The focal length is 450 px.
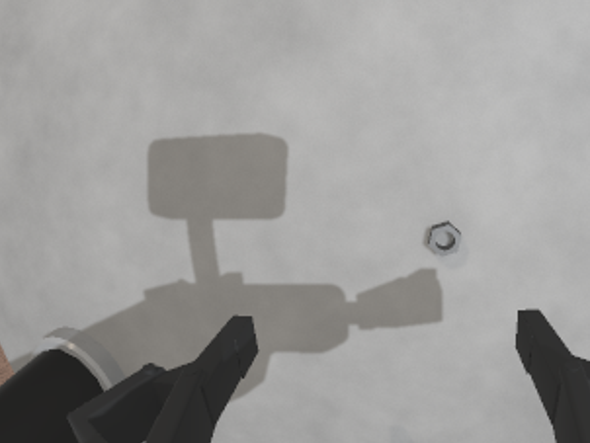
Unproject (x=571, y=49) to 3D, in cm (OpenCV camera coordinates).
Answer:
(14.2, -9.4, 19.6)

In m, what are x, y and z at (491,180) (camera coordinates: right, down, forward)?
(0.104, -0.022, 0.224)

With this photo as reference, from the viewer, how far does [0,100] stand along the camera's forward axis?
11.39 inches

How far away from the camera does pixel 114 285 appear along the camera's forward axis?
298 mm

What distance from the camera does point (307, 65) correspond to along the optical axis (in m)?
0.233

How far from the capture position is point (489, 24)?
0.204m

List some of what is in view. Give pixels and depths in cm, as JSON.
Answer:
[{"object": "nut", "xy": [450, 246], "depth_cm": 23.3}]

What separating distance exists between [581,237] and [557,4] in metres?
0.132

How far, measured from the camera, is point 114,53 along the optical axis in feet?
0.847

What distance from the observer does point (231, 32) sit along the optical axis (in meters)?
0.238

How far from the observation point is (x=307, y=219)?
253mm

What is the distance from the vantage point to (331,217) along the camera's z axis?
0.820ft
